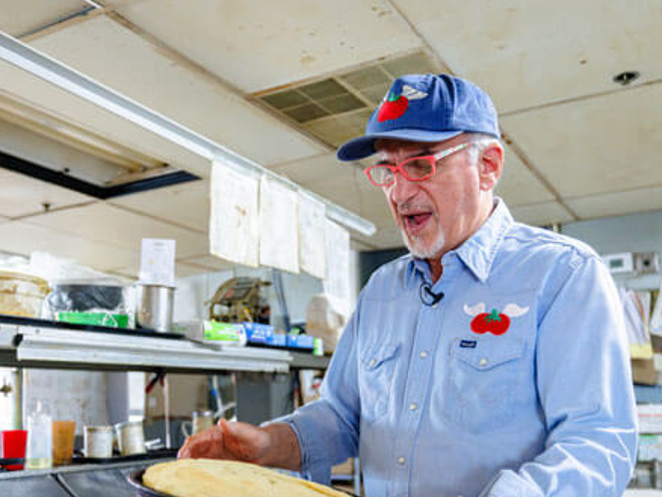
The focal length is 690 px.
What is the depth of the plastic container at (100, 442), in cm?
264.8
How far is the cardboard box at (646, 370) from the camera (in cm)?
440.6
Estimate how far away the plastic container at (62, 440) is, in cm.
254.5
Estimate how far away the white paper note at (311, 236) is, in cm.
321.0
